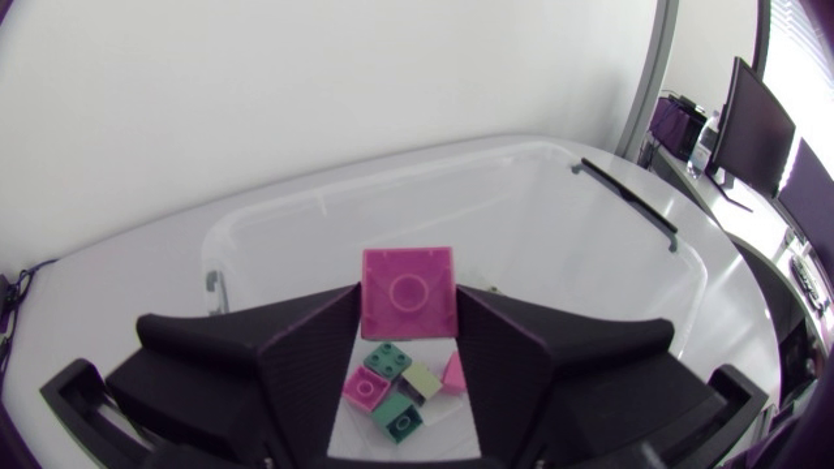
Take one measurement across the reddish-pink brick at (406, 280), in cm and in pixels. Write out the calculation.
Actual size ≈ 3.1 cm
Edges: (406, 247), (408, 338)
Size in pixels = √((408 − 406)² + (338 − 247)²) = 91 px
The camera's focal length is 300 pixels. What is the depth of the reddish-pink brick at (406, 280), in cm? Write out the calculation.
Distance from the camera = focal length × actual size ÷ size in pixels = 300 × 3.1 ÷ 91 = 10.2 cm
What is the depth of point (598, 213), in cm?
21.1
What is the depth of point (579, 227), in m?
0.231
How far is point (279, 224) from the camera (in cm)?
15.2
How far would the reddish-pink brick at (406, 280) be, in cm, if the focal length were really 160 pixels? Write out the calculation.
Distance from the camera = focal length × actual size ÷ size in pixels = 160 × 3.1 ÷ 91 = 5.5 cm
